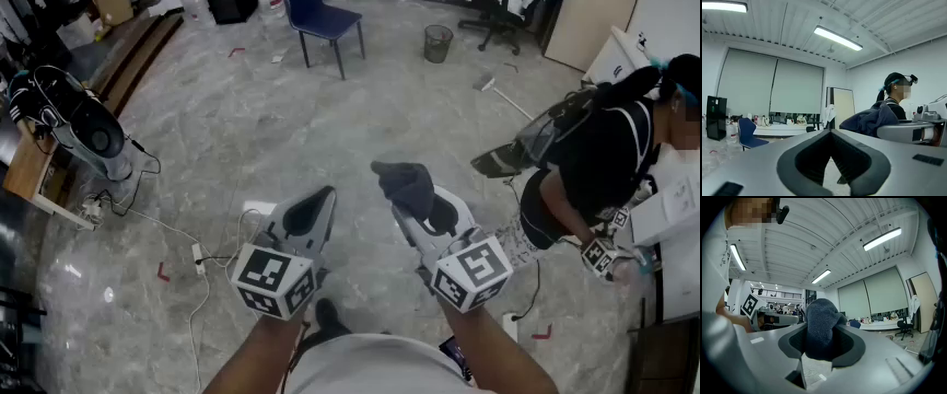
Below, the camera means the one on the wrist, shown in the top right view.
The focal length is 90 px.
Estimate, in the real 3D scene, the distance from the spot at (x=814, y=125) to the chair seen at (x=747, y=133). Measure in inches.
76.2 inches

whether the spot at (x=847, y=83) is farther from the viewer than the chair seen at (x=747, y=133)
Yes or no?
yes

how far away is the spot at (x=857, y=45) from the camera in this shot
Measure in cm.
179.5 centimeters

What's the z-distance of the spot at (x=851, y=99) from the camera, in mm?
3562 millimeters

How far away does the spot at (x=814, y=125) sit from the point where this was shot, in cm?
307.4 centimeters

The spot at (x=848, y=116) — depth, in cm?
332.0 centimeters

